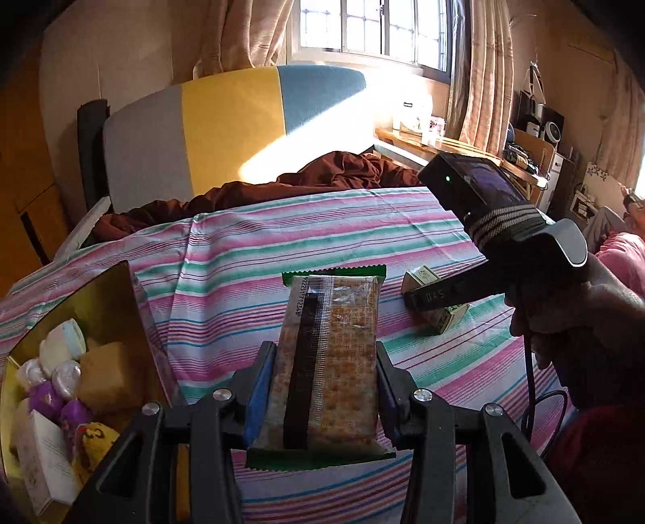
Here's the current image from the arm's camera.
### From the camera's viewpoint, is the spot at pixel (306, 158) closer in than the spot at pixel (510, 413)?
nope

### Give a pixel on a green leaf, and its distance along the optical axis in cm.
green leaf not visible

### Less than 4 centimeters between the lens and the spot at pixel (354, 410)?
nope

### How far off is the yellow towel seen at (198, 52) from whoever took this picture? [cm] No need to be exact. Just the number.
no yellow towel in this image

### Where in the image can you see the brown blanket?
(323, 173)

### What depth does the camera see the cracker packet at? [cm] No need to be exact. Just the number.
10

